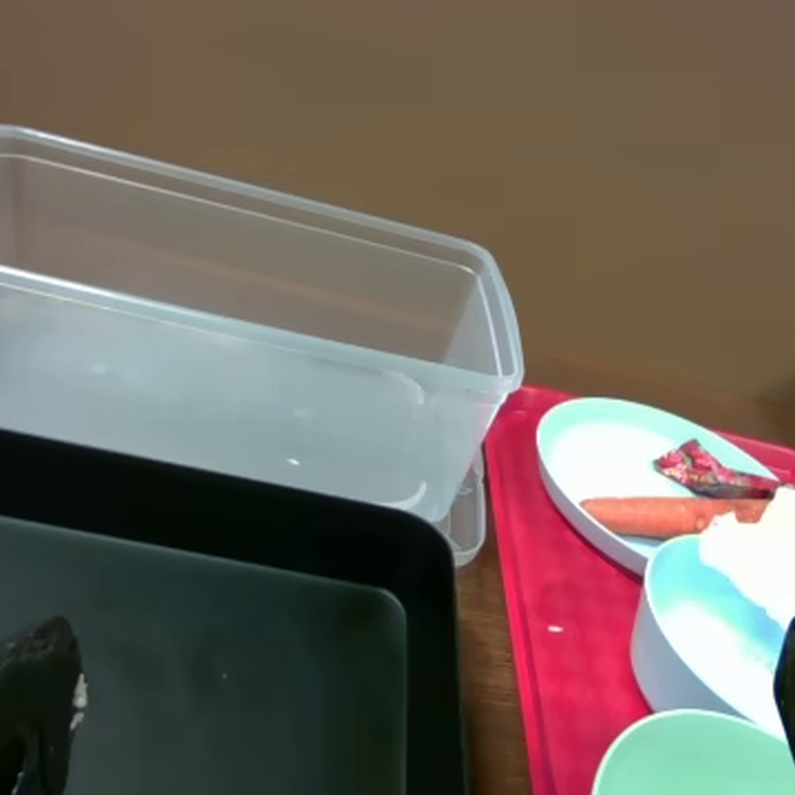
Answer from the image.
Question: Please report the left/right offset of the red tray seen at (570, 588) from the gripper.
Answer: From here, 0.069 metres to the right.

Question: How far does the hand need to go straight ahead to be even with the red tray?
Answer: Approximately 0.217 metres.

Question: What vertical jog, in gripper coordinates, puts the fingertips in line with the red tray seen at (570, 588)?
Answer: The gripper should go 0.176 metres down.

